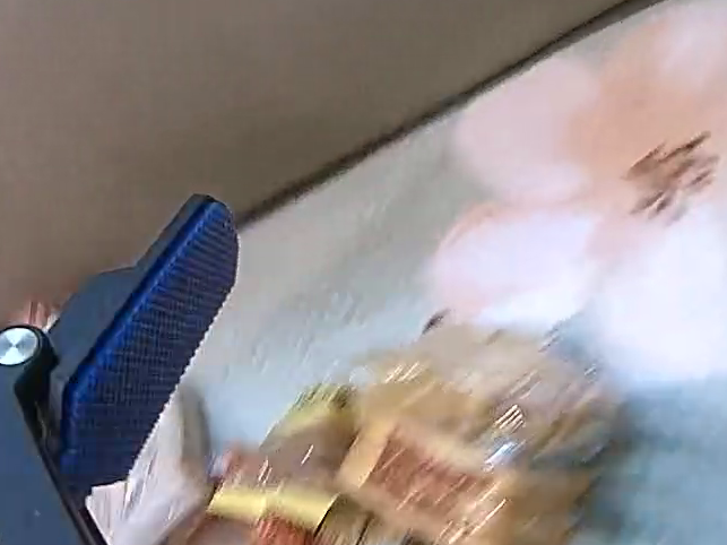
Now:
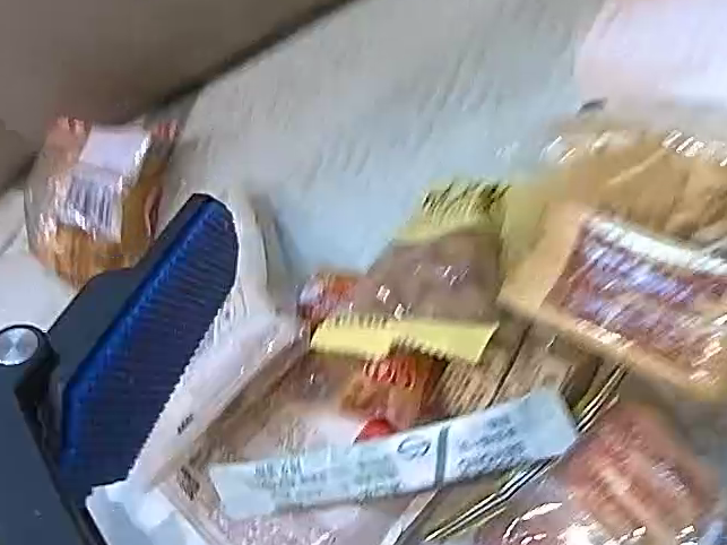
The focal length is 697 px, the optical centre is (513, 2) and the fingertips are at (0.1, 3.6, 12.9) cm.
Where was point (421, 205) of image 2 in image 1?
[297, 400]
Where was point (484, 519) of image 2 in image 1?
out of view
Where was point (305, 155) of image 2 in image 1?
[221, 351]
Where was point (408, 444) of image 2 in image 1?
out of view
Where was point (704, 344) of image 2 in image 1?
[474, 522]
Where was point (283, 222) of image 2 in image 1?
[205, 404]
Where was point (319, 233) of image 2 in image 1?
[230, 415]
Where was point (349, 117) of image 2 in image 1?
[253, 321]
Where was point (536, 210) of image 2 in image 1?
[365, 415]
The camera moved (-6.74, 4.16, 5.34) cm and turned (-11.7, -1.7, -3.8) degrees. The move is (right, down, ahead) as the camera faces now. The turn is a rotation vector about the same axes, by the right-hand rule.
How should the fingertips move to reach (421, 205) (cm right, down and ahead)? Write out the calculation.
In image 1: (297, 400)
Lens distortion: too large to triangulate
Depth ≈ 26.2 cm
Right of the camera ≈ -3.6 cm
Down from the camera ≈ 7.9 cm
Offset = (right, down, depth) - fingertips = (-3.6, 7.9, 26.2) - (0.1, 3.6, 12.9) = (-3.7, 4.3, 13.3) cm
Between the fingers? no
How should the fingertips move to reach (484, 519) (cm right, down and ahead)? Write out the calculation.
In image 1: out of view, so can't triangulate
Depth ≈ 19.0 cm
Right of the camera ≈ -1.0 cm
Down from the camera ≈ 17.8 cm
Offset = (right, down, depth) - fingertips = (-1.0, 17.8, 19.0) - (0.1, 3.6, 12.9) = (-1.1, 14.2, 6.1) cm
Between the fingers? no
